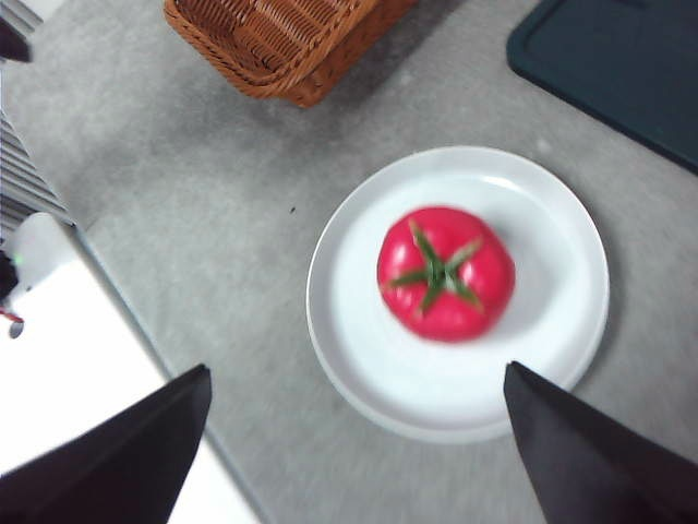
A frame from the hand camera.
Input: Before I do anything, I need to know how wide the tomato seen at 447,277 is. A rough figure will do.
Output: 7 centimetres
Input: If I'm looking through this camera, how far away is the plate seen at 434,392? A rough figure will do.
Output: 30 centimetres
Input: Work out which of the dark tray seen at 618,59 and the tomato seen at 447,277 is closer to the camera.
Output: The tomato
